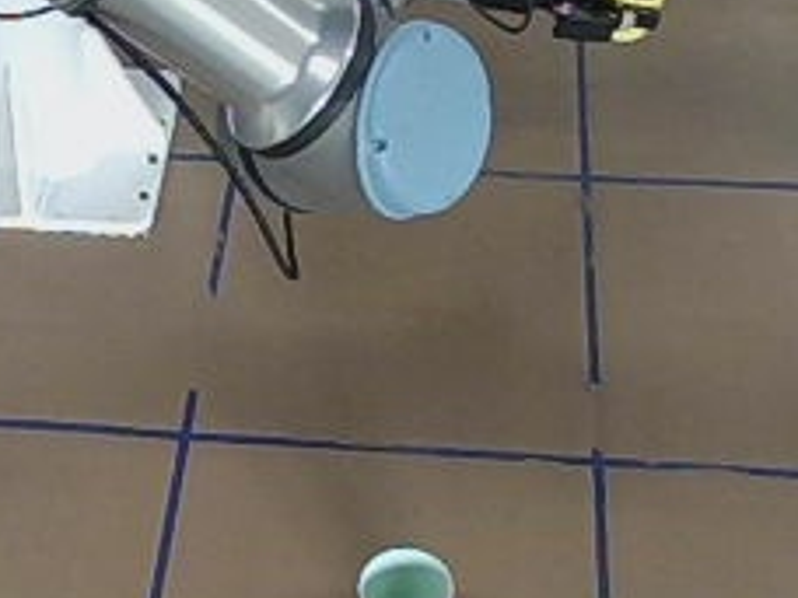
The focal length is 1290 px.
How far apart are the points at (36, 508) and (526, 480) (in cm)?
46.0
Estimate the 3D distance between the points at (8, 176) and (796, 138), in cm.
90.2
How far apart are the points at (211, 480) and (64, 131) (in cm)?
45.8
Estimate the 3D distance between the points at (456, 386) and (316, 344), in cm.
15.0
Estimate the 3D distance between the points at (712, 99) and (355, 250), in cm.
50.3
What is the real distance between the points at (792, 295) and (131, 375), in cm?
69.4
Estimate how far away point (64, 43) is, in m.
1.323
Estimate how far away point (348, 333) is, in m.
1.326
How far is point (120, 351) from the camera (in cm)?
131.3
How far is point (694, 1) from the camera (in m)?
1.649
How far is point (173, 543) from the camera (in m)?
1.182
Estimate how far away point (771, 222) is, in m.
1.423
